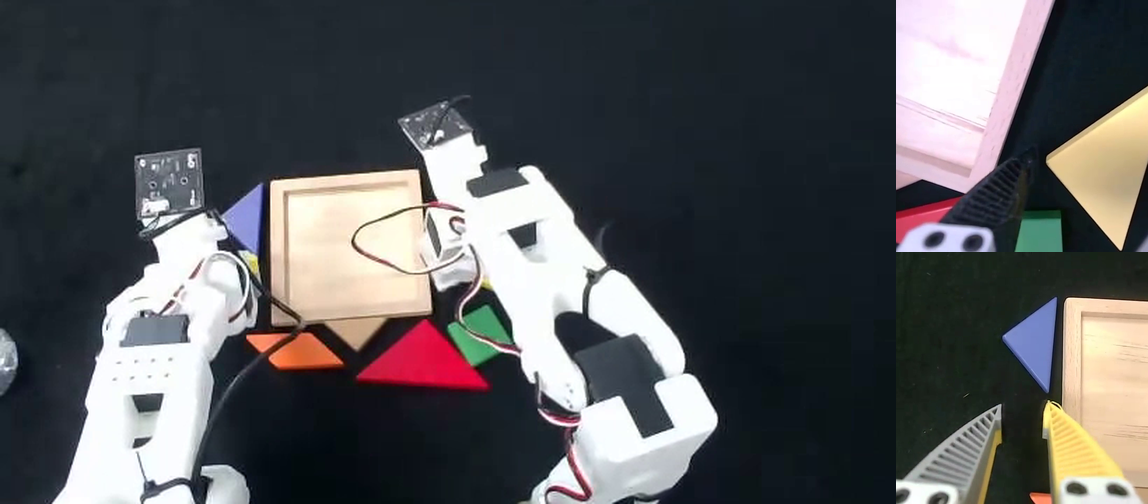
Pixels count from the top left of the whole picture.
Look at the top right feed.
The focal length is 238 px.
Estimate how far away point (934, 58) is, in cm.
10.8
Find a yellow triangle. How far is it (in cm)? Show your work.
Position in the image: (1114, 158)
Edges: (1069, 140), (1147, 163)
Size in pixels = sqrt((1147 - 1069)^2 + (163 - 140)^2) = 81 px
Actual size ≈ 4.1 cm
Distance from the camera = focal length * actual size / size in pixels = 238 * 4.1 / 81 = 12.0 cm
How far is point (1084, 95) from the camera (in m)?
0.114
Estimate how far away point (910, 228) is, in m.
0.133
